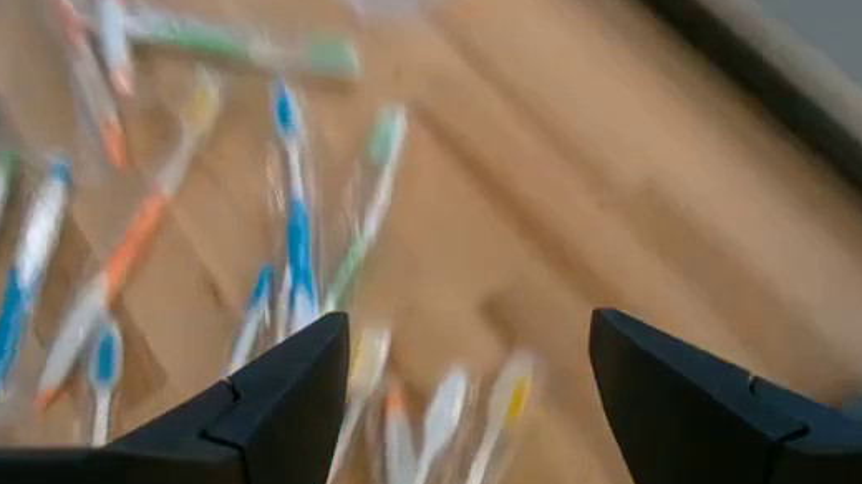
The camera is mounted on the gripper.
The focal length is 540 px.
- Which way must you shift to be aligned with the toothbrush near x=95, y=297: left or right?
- left
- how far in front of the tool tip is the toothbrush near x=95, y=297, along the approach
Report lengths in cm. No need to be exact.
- ~14 cm
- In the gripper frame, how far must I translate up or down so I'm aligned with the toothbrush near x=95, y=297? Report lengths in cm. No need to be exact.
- 7 cm down
